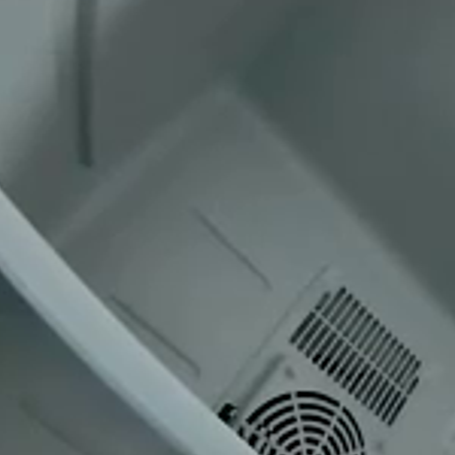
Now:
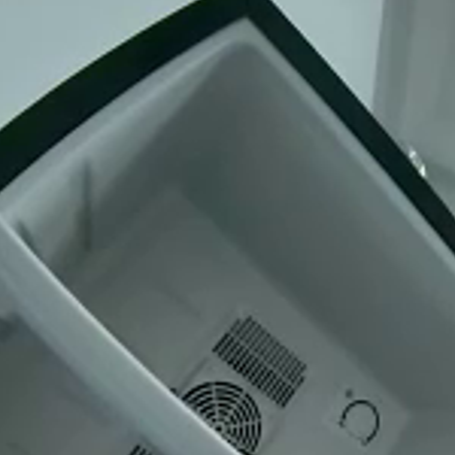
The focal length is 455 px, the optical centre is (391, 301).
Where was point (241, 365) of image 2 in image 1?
[331, 363]
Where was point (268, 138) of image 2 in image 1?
[422, 13]
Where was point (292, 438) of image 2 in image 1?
out of view
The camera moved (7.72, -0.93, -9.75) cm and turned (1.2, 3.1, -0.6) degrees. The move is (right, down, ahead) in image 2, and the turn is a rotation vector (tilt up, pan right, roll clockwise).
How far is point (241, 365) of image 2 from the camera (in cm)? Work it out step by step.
In image 1: (331, 363)
Lens distortion: too large to triangulate
Estimated depth ~ 36.1 cm
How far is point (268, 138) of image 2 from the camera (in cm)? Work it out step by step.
In image 1: (422, 13)
Lens distortion: too large to triangulate
Estimated depth ~ 25.6 cm
